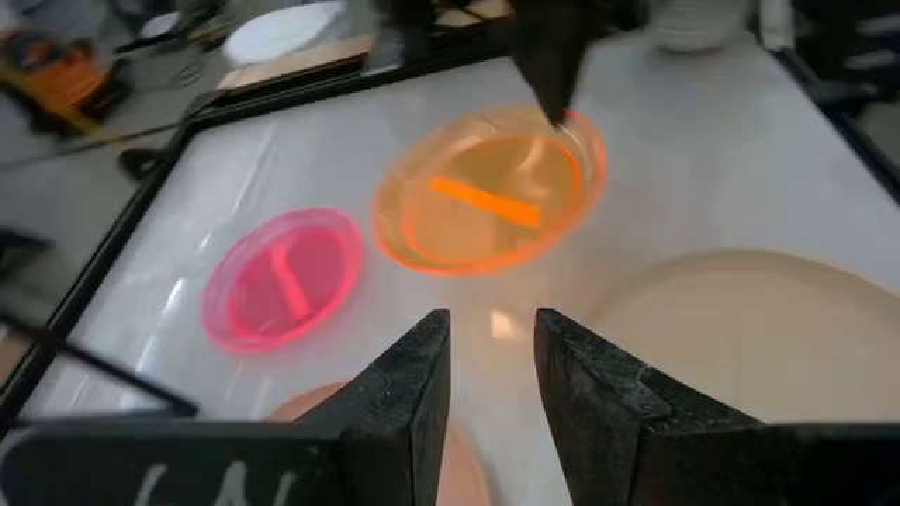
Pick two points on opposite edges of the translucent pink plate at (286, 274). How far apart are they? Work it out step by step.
Actual span ~ 16.0 cm
Opposite edges: (209, 337), (352, 223)
Apparent span = sqrt((352 - 209)**2 + (337 - 223)**2) = 183 px
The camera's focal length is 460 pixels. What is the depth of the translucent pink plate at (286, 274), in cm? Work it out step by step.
Depth = focal length * actual span / apparent span = 460 * 16.0 / 183 = 40.2 cm
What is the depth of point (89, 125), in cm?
339.0
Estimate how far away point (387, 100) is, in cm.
57.9
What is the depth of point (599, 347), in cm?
8.3
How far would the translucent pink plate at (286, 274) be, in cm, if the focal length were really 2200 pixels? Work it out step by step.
Depth = focal length * actual span / apparent span = 2200 * 16.0 / 183 = 192.3 cm
